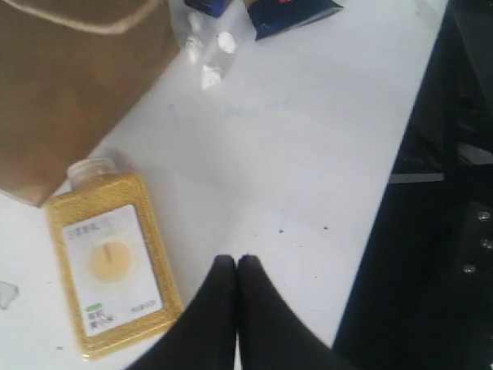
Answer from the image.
To touch the bag near (61, 68), the robot must shift its gripper 5 inches to the left, 2 inches up and 7 inches forward.
